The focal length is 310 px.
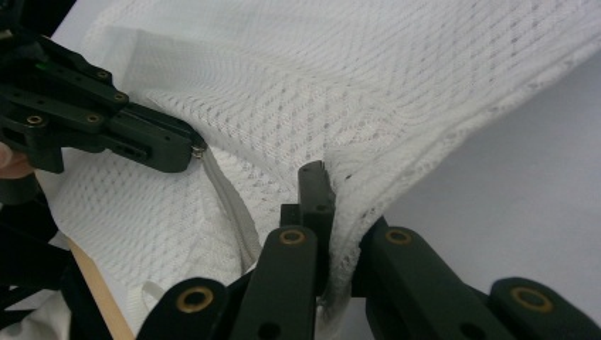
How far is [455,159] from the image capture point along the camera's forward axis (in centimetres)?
13.3

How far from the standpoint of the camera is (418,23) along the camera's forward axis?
14.3 cm

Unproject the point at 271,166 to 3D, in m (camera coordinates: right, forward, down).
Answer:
(-0.014, 0.155, -0.002)

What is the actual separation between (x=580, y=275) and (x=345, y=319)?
0.271 ft

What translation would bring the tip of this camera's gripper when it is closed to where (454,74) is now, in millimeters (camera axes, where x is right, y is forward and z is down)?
(48, 1, -44)

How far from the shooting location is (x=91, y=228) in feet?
0.696

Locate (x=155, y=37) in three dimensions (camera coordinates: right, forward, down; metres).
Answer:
(-0.123, 0.262, -0.114)

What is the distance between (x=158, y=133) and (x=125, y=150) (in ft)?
0.065

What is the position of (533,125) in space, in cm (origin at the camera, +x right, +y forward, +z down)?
(9.5, 12.4, -1.9)

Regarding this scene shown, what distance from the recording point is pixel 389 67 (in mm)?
143

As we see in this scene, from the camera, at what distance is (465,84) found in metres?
0.106

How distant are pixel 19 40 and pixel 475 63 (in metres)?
0.212

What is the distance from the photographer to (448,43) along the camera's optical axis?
12.3 centimetres

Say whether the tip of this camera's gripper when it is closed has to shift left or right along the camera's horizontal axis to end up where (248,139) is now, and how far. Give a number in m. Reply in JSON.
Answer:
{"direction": "left", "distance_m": 0.036}

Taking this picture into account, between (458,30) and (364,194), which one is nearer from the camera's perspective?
(364,194)

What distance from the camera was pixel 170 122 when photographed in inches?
6.82

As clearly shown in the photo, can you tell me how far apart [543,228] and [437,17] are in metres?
0.098

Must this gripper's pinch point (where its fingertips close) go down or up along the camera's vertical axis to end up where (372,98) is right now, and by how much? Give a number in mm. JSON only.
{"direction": "up", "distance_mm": 40}

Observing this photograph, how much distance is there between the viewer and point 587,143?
0.115 m

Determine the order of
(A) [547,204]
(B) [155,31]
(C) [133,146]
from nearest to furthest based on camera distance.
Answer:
(A) [547,204] < (C) [133,146] < (B) [155,31]

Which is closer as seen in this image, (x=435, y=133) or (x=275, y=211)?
(x=435, y=133)

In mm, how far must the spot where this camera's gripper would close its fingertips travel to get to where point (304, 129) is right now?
47

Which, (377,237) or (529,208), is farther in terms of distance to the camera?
(529,208)

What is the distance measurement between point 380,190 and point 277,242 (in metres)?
0.033

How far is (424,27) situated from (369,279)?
118 mm

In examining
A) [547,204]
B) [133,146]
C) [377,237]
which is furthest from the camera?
[133,146]

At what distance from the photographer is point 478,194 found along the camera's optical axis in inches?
4.95
